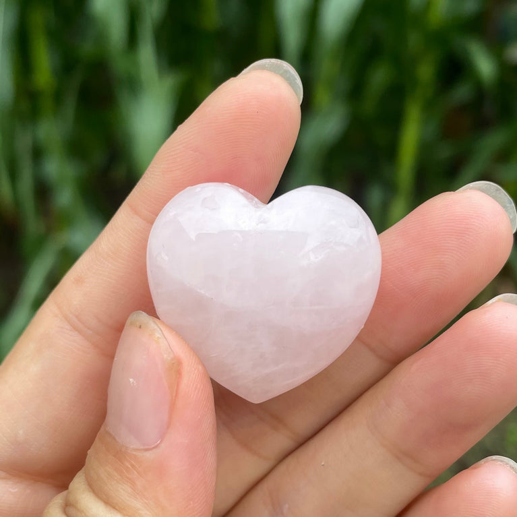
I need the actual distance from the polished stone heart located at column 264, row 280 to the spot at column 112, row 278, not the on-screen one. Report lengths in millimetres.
27

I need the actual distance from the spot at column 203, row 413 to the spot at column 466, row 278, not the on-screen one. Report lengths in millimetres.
42

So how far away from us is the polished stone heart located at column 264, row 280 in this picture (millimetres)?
112

